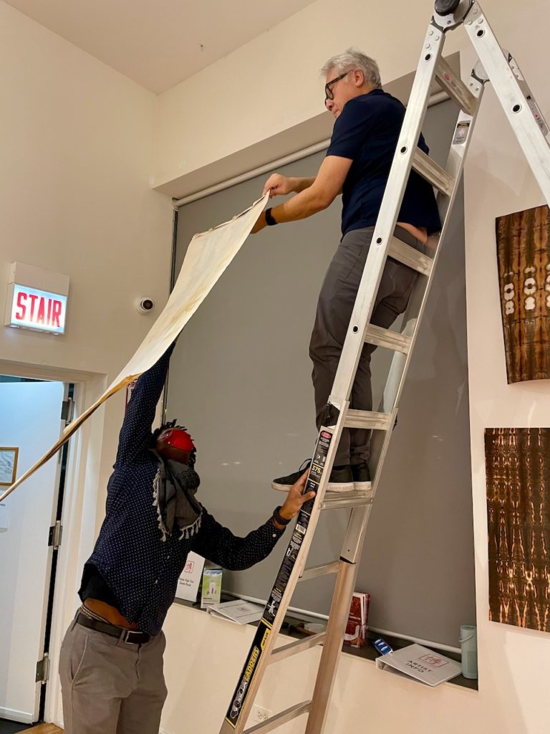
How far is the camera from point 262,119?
283cm

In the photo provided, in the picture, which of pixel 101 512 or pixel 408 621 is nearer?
pixel 408 621

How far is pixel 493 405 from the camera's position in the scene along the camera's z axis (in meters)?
1.83

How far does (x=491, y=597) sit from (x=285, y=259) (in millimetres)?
1837

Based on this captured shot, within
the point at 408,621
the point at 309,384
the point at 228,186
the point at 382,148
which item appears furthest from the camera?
the point at 228,186

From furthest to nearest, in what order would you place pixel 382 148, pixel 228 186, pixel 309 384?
pixel 228 186 → pixel 309 384 → pixel 382 148

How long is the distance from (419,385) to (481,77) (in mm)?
1142

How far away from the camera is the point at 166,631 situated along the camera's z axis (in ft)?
9.05

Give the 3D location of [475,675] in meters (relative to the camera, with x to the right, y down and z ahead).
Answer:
(0.67, 1.04, 1.85)

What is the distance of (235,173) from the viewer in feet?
10.4

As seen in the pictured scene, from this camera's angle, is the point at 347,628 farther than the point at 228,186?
No

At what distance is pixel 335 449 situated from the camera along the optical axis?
4.56 ft

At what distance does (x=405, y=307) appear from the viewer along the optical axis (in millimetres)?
1695

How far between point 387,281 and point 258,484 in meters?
1.51

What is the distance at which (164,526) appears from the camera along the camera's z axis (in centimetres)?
161

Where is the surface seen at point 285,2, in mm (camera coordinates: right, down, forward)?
(51, -1805, 2729)

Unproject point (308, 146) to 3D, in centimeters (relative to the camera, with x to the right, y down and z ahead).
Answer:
(17, -115, 287)

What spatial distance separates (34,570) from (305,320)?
2056mm

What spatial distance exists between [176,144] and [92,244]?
809 mm

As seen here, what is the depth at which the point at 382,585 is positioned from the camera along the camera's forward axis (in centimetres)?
225

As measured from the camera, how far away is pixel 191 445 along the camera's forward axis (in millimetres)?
1838

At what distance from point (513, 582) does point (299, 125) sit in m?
2.16
